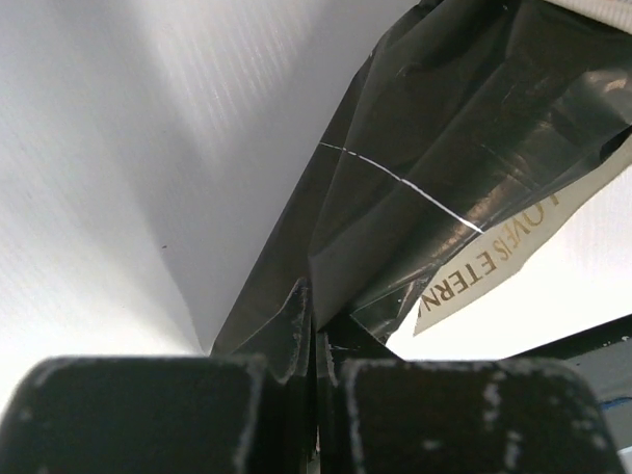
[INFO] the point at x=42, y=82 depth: 14.8 centimetres
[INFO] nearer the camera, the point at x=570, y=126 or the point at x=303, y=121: the point at x=570, y=126
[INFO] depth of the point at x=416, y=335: 23.0 centimetres
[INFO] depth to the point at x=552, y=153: 10.8 centimetres
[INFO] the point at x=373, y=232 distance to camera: 11.5 centimetres
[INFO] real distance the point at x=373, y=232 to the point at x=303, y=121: 7.5 centimetres
